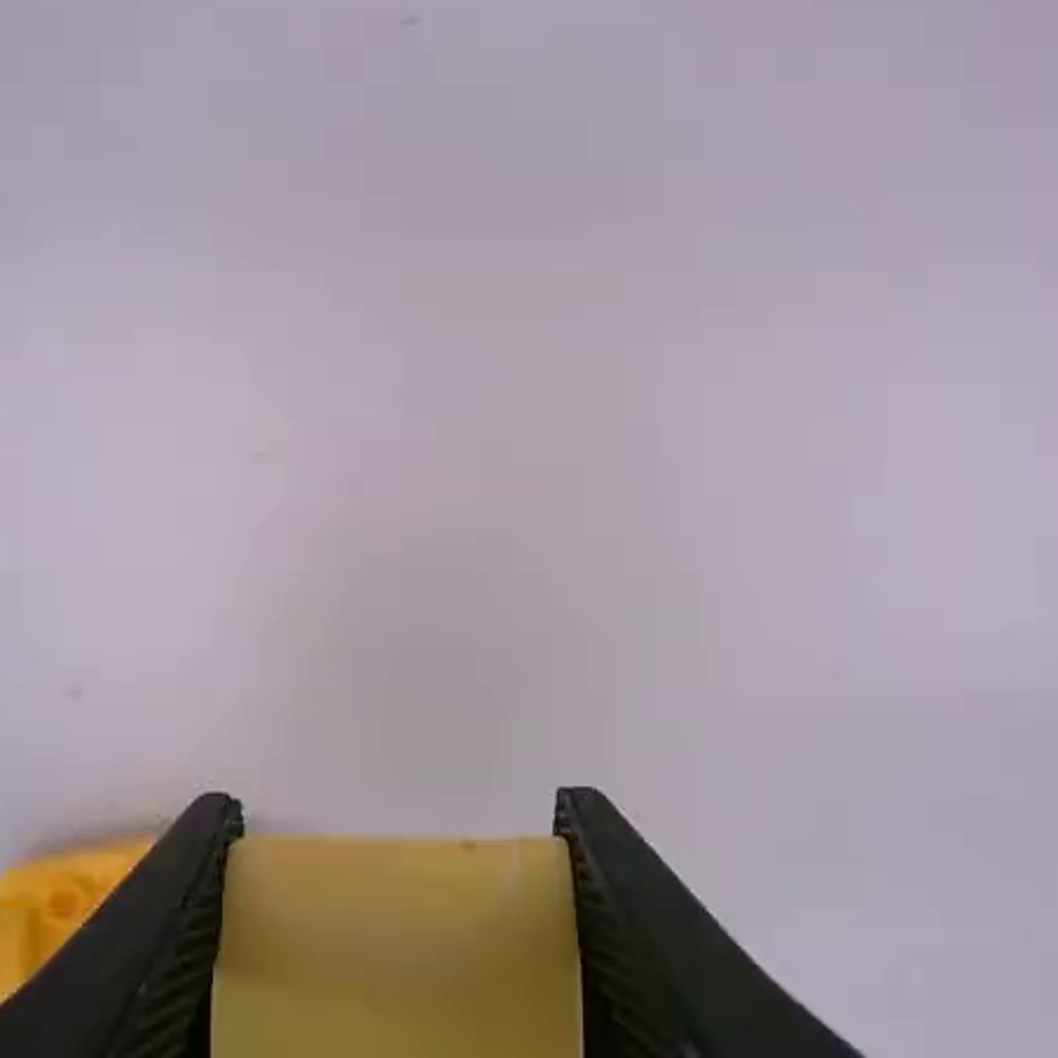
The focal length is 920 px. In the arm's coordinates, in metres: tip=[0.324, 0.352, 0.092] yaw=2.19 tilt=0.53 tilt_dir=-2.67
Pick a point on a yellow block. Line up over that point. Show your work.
Yellow block: pixel (401, 967)
Spot straight below the gripper: (409, 843)
Offset right in the image ≈ -0.003 m
Offset up in the image ≈ -0.005 m
Image right, in the arm's axes = (cos(yaw), sin(yaw)) = (cos(2.19), sin(2.19)) = (-0.580, 0.814)
Image up, in the arm's axes = (-sin(yaw), cos(yaw)) = (-0.814, -0.580)
Move = offset right * image right + offset up * image up = -0.003 * (-0.580, 0.814) + (-0.005) * (-0.814, -0.580) = (0.006, 0.000) m
New position = tip + move = (0.324, 0.352) + (0.006, 0.000) = (0.330, 0.352) m
Length of the move = sqrt(0.006^2 + 0.000^2) = 0.006 m
Lined up before moving (within 0.02 m)? 0.006 < 0.02, so yes
